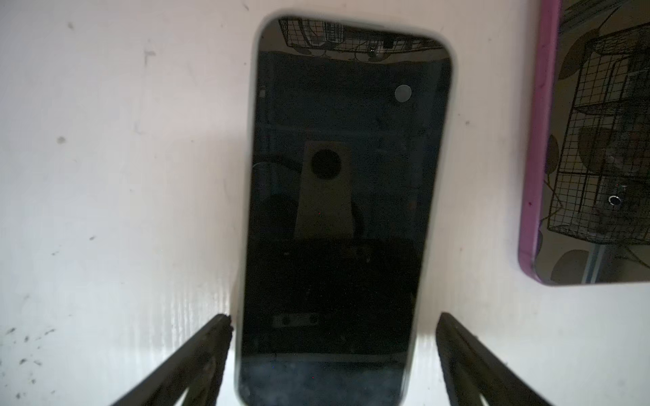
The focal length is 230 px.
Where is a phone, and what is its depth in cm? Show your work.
Position in the image: (353, 90)
Endpoints: (249, 209), (428, 222)
Size in the image = √((428 − 249)² + (222 − 209)²) = 179 px
Actual size ≈ 7.1 cm
Depth = focal length × actual size ÷ size in the image = 230 × 7.1 ÷ 179 = 9.1 cm
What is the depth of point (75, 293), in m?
0.097
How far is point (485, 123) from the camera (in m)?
0.098
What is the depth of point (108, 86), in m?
0.087
